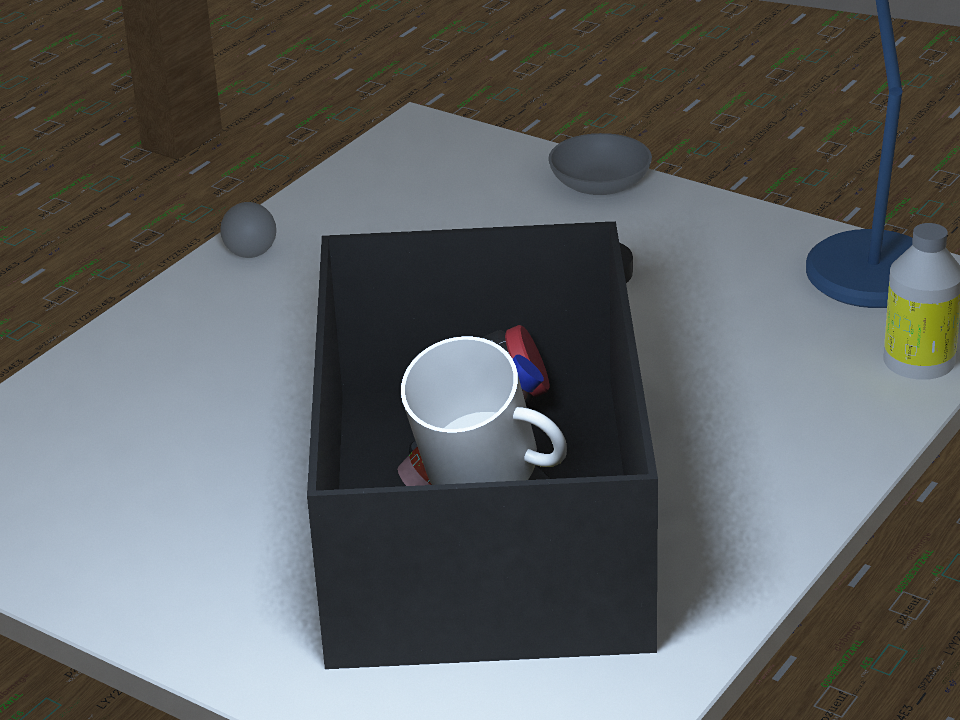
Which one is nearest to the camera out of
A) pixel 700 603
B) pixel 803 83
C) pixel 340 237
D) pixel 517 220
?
pixel 700 603

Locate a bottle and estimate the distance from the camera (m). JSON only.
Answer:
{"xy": [923, 307], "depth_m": 1.977}

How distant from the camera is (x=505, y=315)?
6.520ft

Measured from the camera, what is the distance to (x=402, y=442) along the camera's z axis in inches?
77.32

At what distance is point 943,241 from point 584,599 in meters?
0.519

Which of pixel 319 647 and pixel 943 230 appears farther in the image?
pixel 943 230

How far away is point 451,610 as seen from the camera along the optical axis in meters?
1.691

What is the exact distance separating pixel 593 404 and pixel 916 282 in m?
0.309

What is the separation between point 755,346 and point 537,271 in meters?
0.246

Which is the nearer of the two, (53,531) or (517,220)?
(53,531)

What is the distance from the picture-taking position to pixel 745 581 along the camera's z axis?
179.0cm

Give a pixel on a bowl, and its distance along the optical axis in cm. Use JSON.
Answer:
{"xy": [600, 163], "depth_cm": 237.3}

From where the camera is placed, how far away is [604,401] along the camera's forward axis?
6.577 feet

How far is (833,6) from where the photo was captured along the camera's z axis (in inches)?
192.17

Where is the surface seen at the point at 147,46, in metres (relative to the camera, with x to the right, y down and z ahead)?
(-0.650, -0.613, 4.301)

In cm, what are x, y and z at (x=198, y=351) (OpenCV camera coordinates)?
(-26.9, -0.8, 210.6)

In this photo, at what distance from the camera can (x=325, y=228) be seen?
229.1 cm

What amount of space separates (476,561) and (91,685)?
158.7 centimetres

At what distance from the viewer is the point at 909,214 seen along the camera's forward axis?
412.9 centimetres
